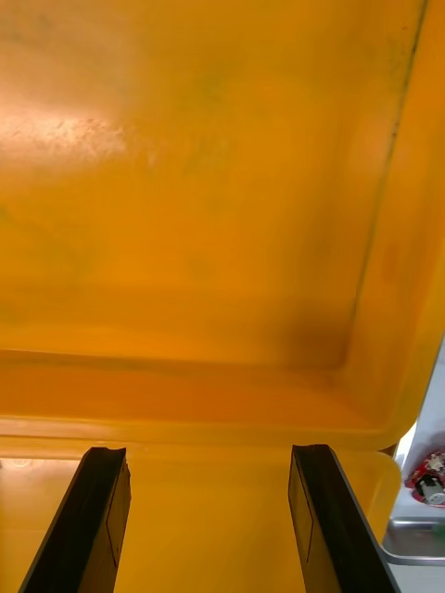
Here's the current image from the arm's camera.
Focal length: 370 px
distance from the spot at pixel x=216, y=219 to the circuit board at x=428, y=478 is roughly 28.5 cm
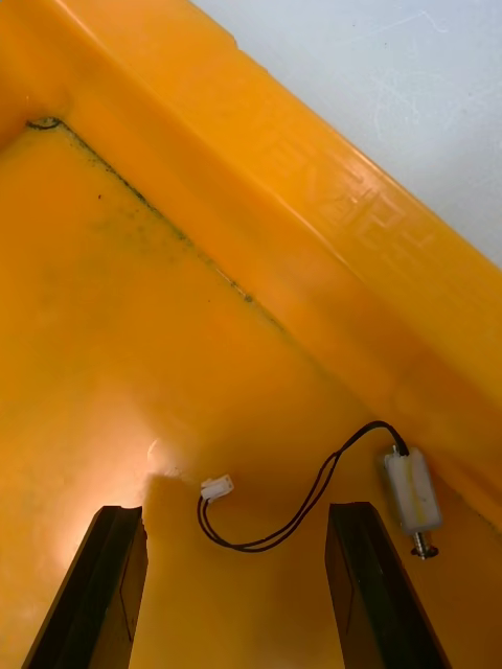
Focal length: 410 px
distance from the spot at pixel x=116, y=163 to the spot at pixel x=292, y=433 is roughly 9.7 cm
